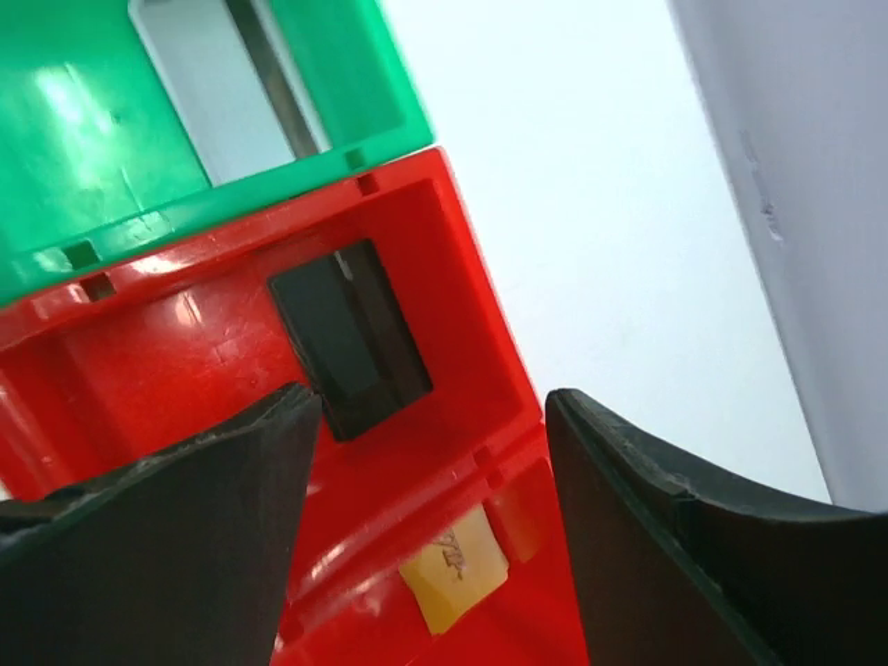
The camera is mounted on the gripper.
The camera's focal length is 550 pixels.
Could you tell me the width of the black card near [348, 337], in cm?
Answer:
5.3
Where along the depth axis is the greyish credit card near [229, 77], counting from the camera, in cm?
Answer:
23.2
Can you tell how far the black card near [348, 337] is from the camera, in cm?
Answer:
26.0
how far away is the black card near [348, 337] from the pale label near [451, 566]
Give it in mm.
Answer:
135
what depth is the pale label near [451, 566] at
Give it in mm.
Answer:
289
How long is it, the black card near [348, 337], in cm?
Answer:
8.4
